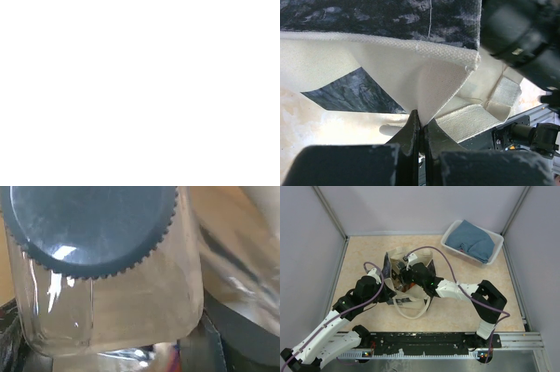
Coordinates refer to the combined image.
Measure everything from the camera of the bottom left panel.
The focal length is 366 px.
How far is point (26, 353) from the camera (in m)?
0.085
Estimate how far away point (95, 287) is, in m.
0.088
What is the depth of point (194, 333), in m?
0.101
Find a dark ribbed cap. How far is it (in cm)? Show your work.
Location: (88, 191)
Edge pixels: (0, 191), (176, 191)
Span in pixels = 176 - 0 = 176 px
Physical span ≈ 3.3 cm
Distance from the camera = focal length × physical span / span in pixels = 366 × 3.3 / 176 = 6.9 cm
